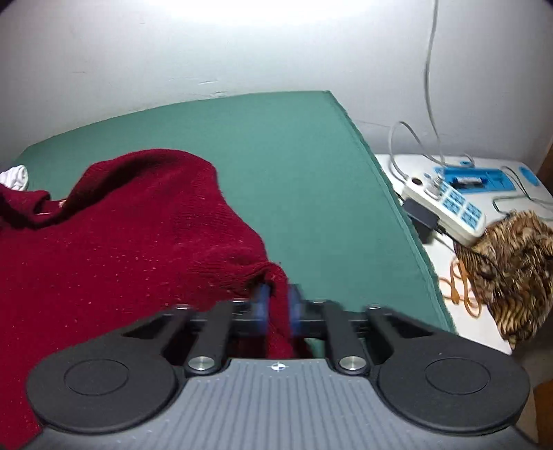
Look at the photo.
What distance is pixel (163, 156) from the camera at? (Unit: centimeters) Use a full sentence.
In this image, the depth of pixel (163, 156) is roughly 24.6 cm.
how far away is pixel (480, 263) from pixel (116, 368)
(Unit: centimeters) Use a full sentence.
The direct distance between pixel (116, 368) and pixel (480, 263) works out to 42.6 cm.
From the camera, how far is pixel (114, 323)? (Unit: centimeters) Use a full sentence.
From the lens, pixel (114, 323) is about 13.4 cm away.
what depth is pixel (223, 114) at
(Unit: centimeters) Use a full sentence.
The distance from the camera to pixel (223, 114) is 37.8 cm.
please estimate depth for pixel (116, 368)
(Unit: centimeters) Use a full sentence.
Relative to the camera, pixel (116, 368) sits at a depth of 4.9 cm.
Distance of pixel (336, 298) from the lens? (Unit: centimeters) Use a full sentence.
Pixel (336, 298) lies at roughly 17.7 cm from the camera.
